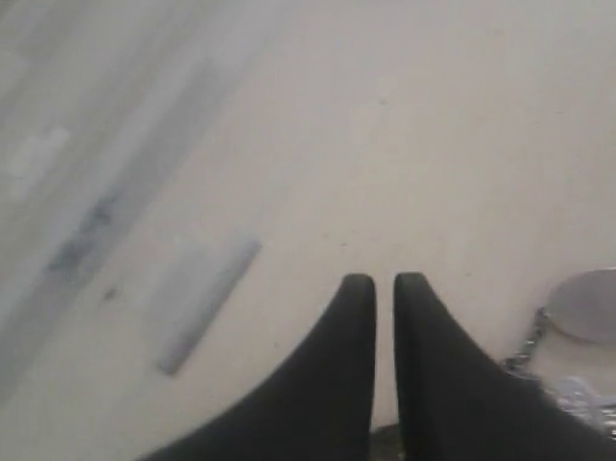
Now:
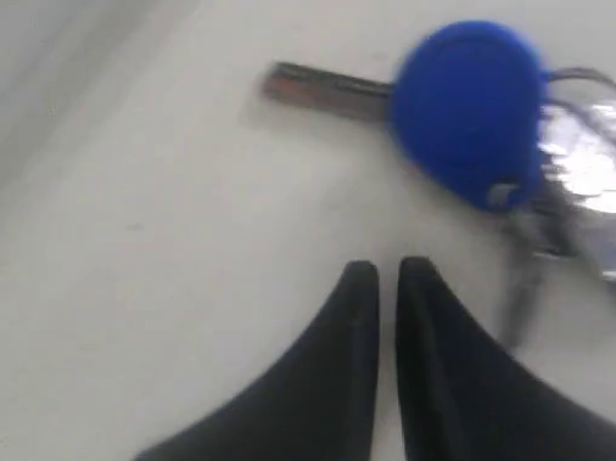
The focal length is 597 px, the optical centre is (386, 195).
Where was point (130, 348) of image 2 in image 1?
[81, 409]
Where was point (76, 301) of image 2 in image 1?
[48, 380]
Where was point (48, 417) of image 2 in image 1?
[23, 460]
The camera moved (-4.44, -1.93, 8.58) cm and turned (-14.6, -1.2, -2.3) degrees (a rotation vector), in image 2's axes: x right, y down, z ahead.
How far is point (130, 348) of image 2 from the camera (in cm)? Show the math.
Match in image 1: (81, 409)
Lens distortion: small
With the camera's turn undone = (81, 409) rotated by (14.6, 1.2, 2.3) degrees = (107, 236)
Disparity in y = 236 - 348 = -112 px
Pixels from centre = 236 - 195 = 41 px
Depth = (focal length · move down - pixels from centre · move ahead) / disparity = (597 · (-1.93) - 41 · 8.58) / (-112) = (-1152.21 - 351.78) / (-112) = -1503.99 / (-112) = 13.4 cm
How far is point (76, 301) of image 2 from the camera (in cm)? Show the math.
Match in image 1: (48, 380)
Lens distortion: small
With the camera's turn undone = (48, 380) rotated by (14.6, 1.2, 2.3) degrees = (74, 209)
Disparity in y = 209 - 301 = -92 px
Pixels from centre = 209 - 195 = 14 px
Depth = (focal length · move down - pixels from centre · move ahead) / disparity = (597 · (-1.93) - 14 · 8.58) / (-92) = (-1152.21 - 120.12) / (-92) = -1272.33 / (-92) = 13.8 cm
